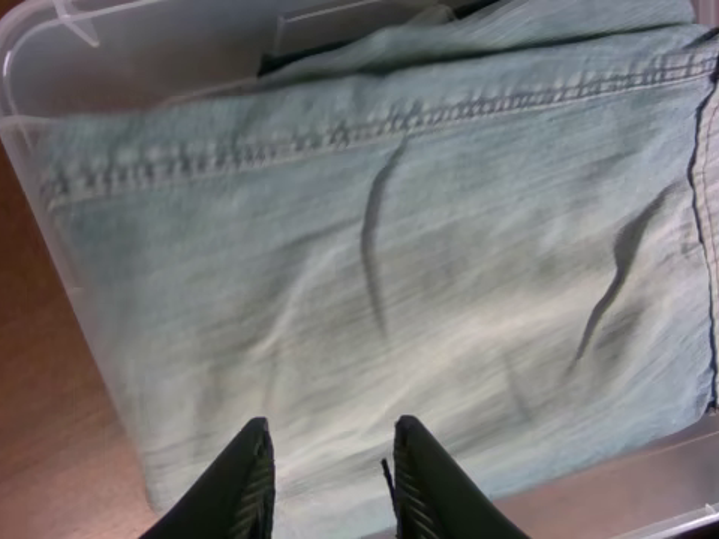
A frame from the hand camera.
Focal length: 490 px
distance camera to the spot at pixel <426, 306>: 8.8 inches.
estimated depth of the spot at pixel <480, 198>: 8.6 inches.
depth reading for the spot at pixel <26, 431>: 11.9 inches.
